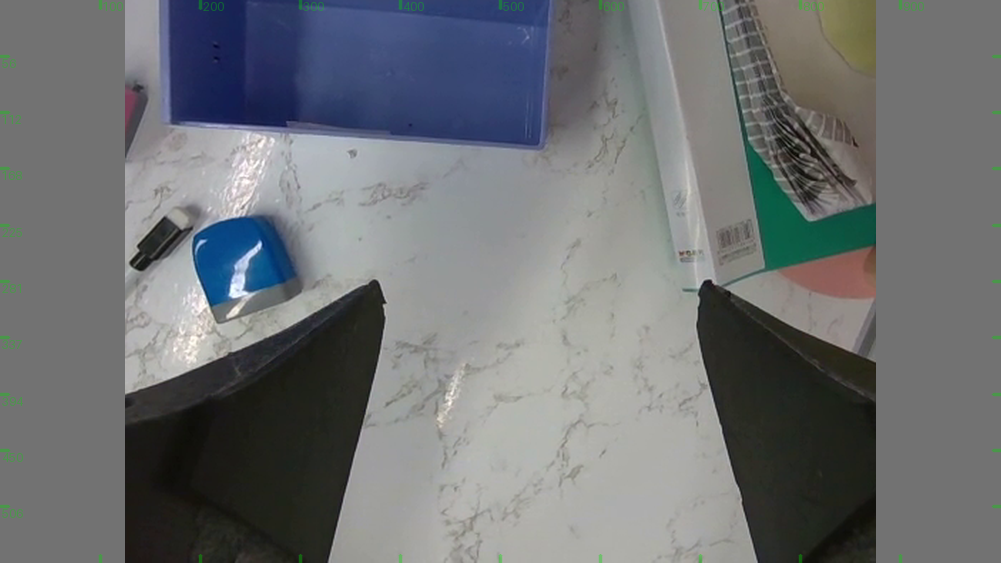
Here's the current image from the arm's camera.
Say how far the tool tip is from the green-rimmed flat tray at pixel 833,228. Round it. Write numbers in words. twenty-four centimetres
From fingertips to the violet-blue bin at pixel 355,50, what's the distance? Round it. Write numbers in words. twenty-three centimetres
